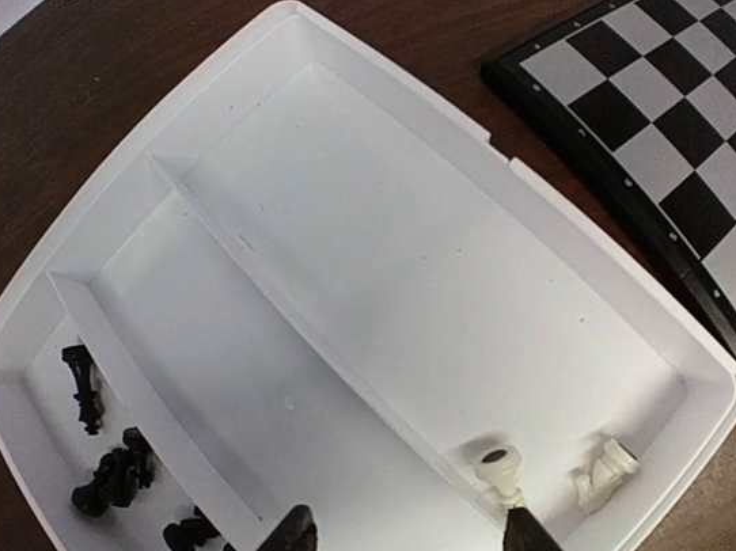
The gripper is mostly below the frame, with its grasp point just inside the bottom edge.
Before approaching the board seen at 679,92, how far must I move horizontally and vertically to be lined up? Answer in cm. Roughly is fine. Answer: 14cm right, 10cm up
What lateral and vertical jog brings the TCP onto the line toward the white tray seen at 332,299? Answer in cm. Roughly is fine. Answer: 3cm left, 0cm up
In this picture, the divider seen at 238,251 is left of the gripper or right? Answer: left
Vertically, in the gripper's view, how far is the divider seen at 238,251 from the jaws' center line? Answer in cm. Roughly is fine. Answer: 2cm up
Checking: how far is the board from my camera right now? Answer in cm. Roughly is fine. Answer: about 20cm
